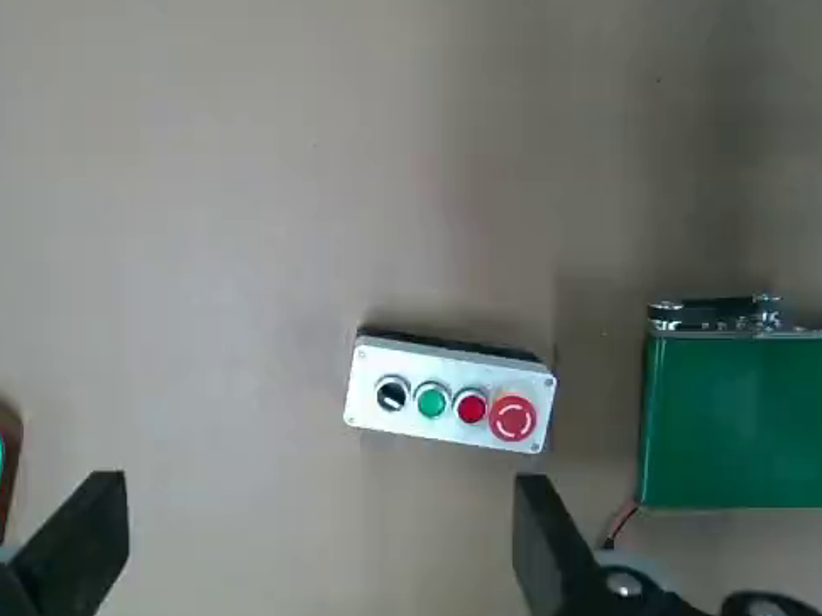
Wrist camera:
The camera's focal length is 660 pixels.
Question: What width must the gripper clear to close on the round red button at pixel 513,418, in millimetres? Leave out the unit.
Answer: 38

